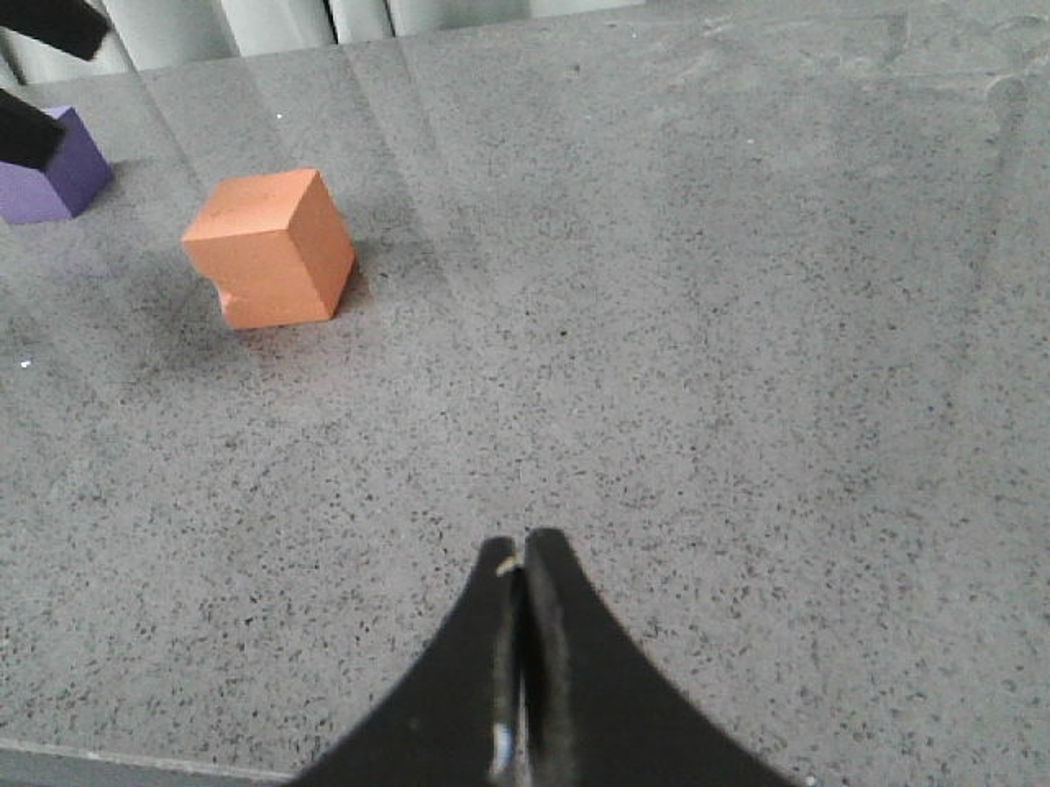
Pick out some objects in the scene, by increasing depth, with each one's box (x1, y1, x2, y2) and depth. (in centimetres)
orange block: [182, 169, 354, 328]; 41.3 cm
purple block: [0, 107, 112, 225]; 59.8 cm

